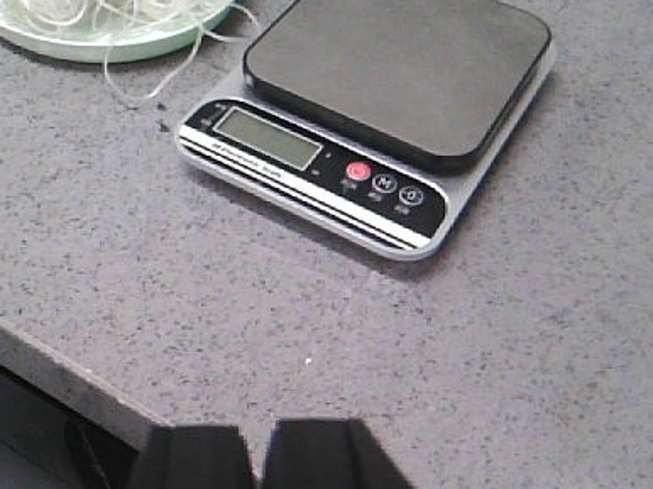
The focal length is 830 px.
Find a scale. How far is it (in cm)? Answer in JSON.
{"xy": [373, 107], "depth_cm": 42.6}
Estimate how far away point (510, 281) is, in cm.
40.3
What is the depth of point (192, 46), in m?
0.509
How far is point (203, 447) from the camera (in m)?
0.102
